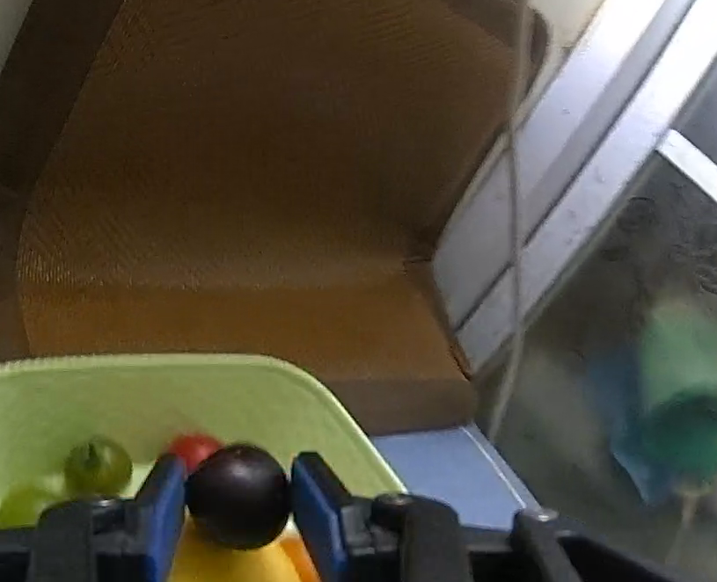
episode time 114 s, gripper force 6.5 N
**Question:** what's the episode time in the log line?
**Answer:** 114 s

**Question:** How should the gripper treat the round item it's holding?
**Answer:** Hold it with light, steady pressure so it doesn't get bruised or slip out.

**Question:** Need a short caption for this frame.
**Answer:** Gripper holding dark round fruit over produce

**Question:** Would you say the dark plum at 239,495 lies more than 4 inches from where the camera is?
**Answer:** Yes.

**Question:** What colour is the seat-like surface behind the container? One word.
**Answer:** Brown

